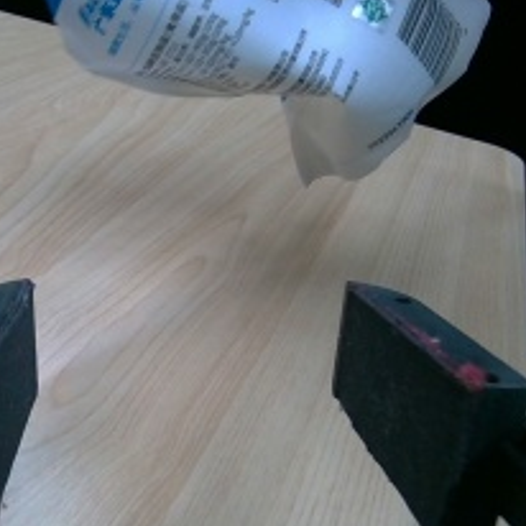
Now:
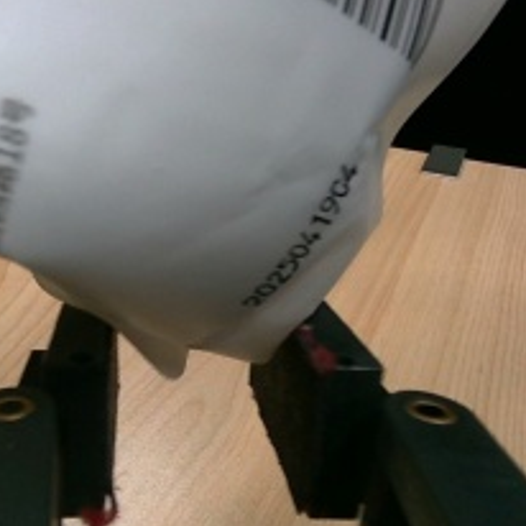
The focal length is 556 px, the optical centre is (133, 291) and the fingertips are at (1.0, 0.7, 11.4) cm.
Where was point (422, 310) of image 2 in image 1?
[367, 220]
